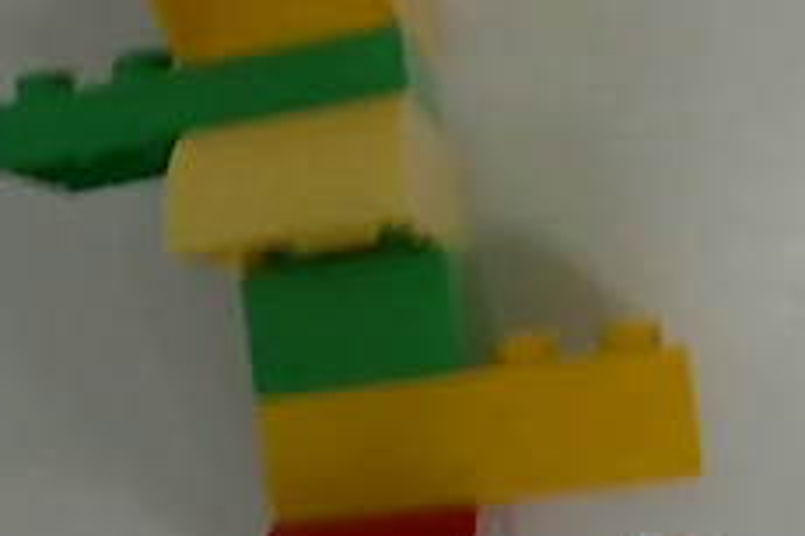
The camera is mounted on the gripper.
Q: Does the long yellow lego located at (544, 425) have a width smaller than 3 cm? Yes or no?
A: yes
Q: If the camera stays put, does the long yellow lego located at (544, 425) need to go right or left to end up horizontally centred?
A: left
